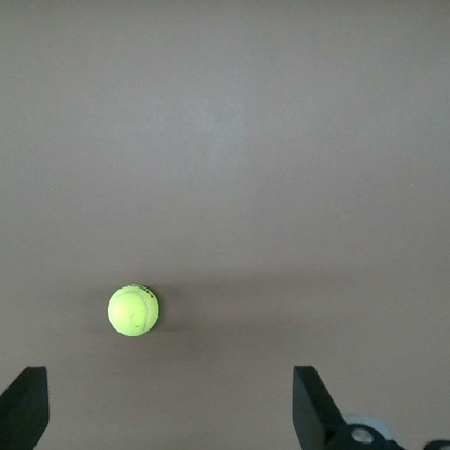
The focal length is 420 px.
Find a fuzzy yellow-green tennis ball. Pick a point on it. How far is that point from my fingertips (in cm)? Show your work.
Where the fingertips would meet: pixel (172, 375), depth ≈ 16.4 cm
Fuzzy yellow-green tennis ball: pixel (134, 307), depth ≈ 51.9 cm
Forward = object depth - fingertip depth = 51.9 - 16.4 = 35.5 cm
Right of the fingertips ≈ -7.0 cm
Down from the fingertips ≈ 4.9 cm
Straight-line distance = √(forward² + right² + down²) = √(35.5² + (-7.0)² + 4.9²) = 36.5 cm
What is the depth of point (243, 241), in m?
0.562
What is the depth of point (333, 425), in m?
0.114
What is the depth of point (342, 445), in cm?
10.2
